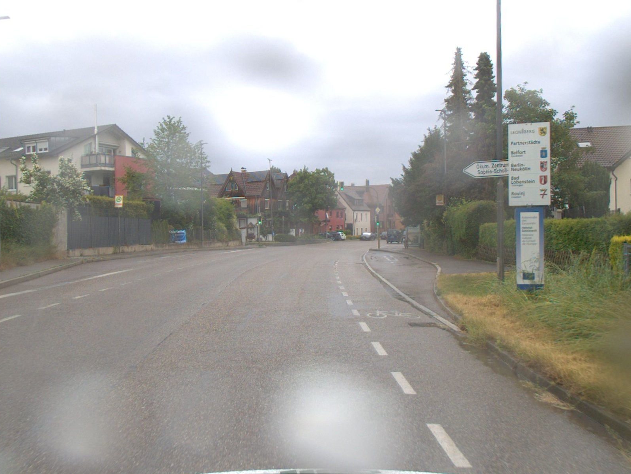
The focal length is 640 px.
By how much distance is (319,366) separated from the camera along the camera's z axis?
7.54m

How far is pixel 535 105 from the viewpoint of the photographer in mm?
35548

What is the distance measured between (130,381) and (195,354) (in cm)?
165

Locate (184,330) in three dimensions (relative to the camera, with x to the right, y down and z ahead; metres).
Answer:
(-2.12, 1.44, 10.27)

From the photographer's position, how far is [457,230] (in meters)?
33.3

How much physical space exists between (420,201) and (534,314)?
30.2 m

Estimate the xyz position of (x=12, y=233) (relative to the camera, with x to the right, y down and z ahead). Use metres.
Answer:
(-12.12, -0.14, 25.10)

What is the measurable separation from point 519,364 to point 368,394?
214cm

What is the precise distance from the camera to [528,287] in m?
9.83

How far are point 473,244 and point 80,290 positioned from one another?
19.7 metres

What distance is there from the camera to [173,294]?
1602 centimetres

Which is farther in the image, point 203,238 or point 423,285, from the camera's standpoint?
point 203,238

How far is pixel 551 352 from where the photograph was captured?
6917mm

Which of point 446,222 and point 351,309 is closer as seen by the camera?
point 351,309

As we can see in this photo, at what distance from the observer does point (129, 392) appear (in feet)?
20.7

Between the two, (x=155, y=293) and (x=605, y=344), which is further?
(x=155, y=293)

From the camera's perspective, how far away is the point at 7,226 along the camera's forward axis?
24.6 metres

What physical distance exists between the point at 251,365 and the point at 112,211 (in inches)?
1237

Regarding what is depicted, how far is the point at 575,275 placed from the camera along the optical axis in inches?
370

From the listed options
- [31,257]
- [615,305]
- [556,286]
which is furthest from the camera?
[31,257]

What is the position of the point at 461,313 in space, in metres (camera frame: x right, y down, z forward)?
(2.63, 1.31, 11.60)

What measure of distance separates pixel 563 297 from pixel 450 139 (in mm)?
39613

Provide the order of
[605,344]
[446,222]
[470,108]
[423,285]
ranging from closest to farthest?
[605,344], [423,285], [446,222], [470,108]
